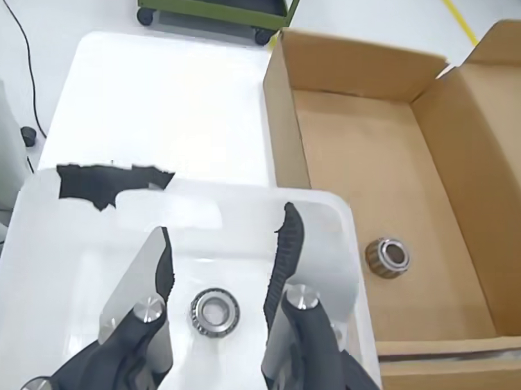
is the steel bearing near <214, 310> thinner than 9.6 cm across Yes
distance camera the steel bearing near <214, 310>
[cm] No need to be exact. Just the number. 24
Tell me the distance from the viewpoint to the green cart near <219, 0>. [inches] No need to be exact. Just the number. 48
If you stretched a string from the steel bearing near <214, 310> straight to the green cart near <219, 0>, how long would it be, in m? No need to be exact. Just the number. 1.39
